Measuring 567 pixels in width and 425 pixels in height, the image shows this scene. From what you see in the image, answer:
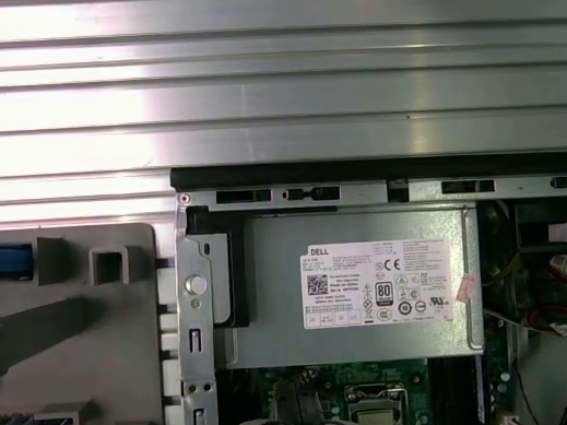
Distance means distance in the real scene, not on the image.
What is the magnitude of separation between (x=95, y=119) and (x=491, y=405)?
1.325 ft

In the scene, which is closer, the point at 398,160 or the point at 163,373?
the point at 398,160

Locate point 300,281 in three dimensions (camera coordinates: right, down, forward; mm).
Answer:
(9, 35, 219)

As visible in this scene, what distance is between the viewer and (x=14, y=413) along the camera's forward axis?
0.348m

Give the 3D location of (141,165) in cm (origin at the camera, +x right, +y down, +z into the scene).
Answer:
(-12.5, -4.1, 37.7)

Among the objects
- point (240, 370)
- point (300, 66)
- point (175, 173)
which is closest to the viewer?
point (175, 173)

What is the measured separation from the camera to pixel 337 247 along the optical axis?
8.69 inches

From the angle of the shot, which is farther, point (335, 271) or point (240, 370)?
point (240, 370)

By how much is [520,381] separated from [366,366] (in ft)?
0.434

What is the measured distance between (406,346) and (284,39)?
28.8cm

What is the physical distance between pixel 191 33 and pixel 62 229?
0.207m

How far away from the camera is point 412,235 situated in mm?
223

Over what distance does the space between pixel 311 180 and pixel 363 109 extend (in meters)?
0.202

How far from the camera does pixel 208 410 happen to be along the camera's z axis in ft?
0.655

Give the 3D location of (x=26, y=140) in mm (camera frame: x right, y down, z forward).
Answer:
(-226, -64, 374)

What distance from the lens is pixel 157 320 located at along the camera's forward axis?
14.38 inches

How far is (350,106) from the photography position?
39.1cm

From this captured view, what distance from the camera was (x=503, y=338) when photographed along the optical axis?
1.194 feet

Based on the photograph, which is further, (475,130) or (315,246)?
(475,130)

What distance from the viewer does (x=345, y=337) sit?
0.219 m

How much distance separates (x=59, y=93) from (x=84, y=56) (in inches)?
1.57

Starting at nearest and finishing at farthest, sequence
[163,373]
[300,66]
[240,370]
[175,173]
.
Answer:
1. [175,173]
2. [240,370]
3. [163,373]
4. [300,66]

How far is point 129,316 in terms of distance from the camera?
36.2 cm
